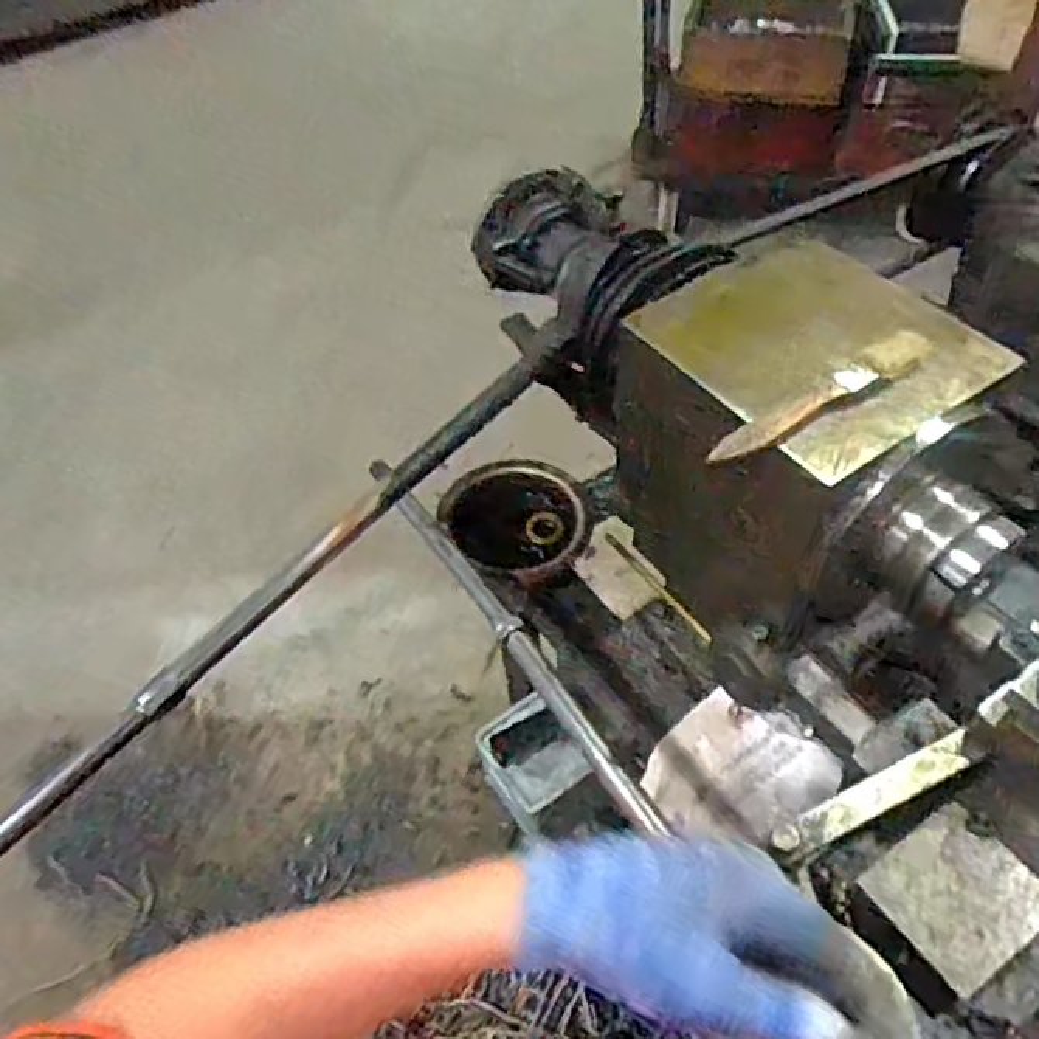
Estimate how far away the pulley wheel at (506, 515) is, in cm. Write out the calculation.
Edges: (436, 518), (594, 518)
Actual size across the view ≈ 13.9 cm
Size in pixels = 594 - 436 = 158 px
Focal length ≈ 860 px
Distance from the camera = focal length * actual size / size in pixels = 860 * 13.9 / 158 = 75.7 cm
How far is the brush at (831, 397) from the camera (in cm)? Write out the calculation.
Edges: (706, 462), (926, 338)
Actual size across the view ≈ 13.5 cm
Size in pixels = sqrt((926 - 706)^2 + (462 - 338)^2) = 253 px
Distance from the camera = focal length * actual size / size in pixels = 860 * 13.5 / 253 = 45.9 cm
